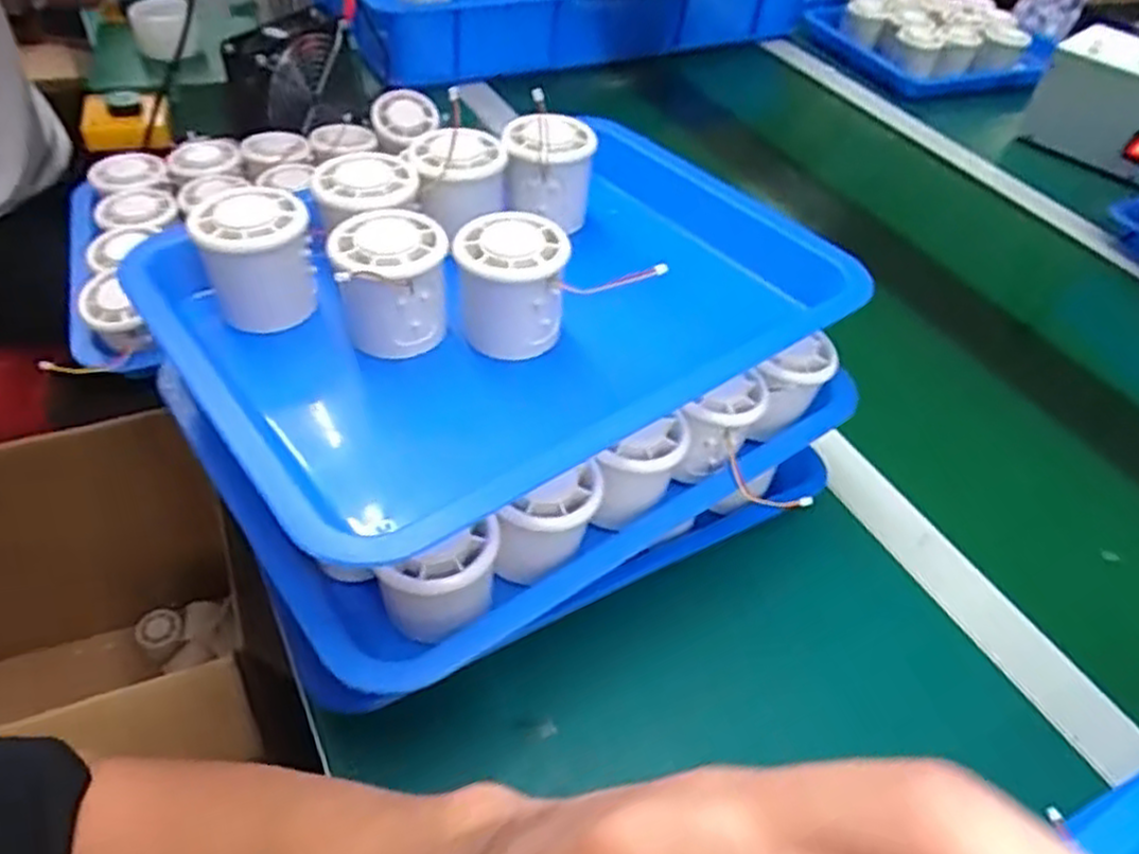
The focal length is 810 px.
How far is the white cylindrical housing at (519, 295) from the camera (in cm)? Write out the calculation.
Opposite edges: (512, 211), (512, 362)
Physical size ≈ 7.9 cm
Size in the image = 362 - 211 = 151 px
Distance from the camera = focal length × physical size / size in the image = 810 × 7.9 / 151 = 42.4 cm
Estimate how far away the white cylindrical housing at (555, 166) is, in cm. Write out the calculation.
Opposite edges: (567, 115), (567, 234)
Physical size ≈ 7.4 cm
Size in the image = 234 - 115 = 119 px
Distance from the camera = focal length × physical size / size in the image = 810 × 7.4 / 119 = 50.4 cm
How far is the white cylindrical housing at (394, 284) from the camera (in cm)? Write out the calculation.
Opposite edges: (387, 208), (387, 360)
Physical size ≈ 7.8 cm
Size in the image = 360 - 208 = 152 px
Distance from the camera = focal length × physical size / size in the image = 810 × 7.8 / 152 = 41.6 cm
